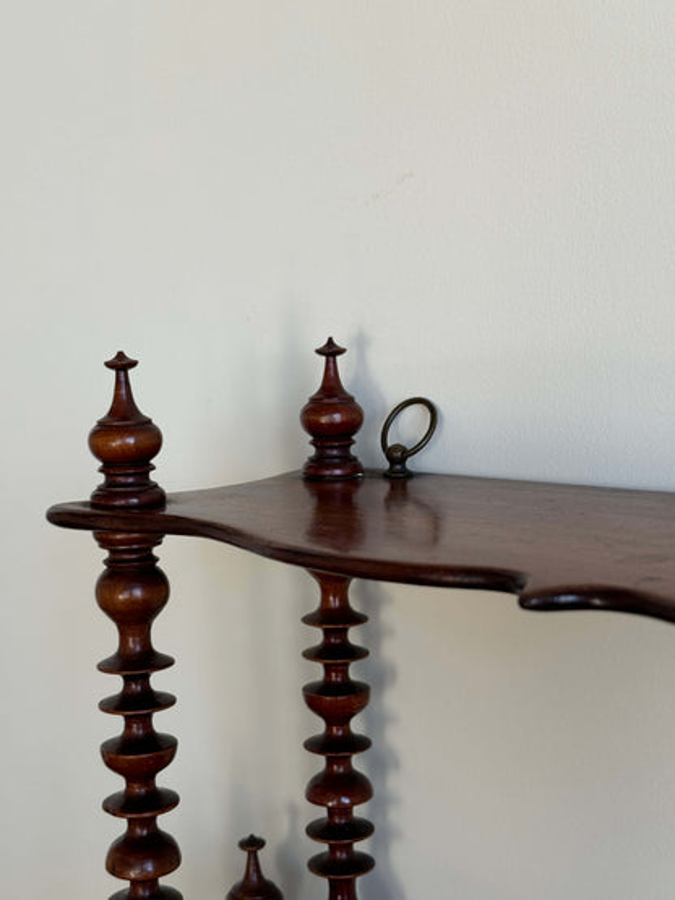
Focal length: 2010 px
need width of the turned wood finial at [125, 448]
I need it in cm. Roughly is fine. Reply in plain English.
The turned wood finial at [125, 448] has a width of 3 cm.
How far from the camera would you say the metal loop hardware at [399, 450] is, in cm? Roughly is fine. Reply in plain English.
The distance from the camera to the metal loop hardware at [399, 450] is 103 cm.
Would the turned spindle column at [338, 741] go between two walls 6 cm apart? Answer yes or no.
yes
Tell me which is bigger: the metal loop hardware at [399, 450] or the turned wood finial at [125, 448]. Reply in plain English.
Regardless of how they appear in the image, the bigger of the metal loop hardware at [399, 450] and the turned wood finial at [125, 448] is the turned wood finial.
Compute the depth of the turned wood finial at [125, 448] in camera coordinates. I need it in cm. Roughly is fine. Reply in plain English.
The image puts the turned wood finial at [125, 448] at a depth of 95 cm.
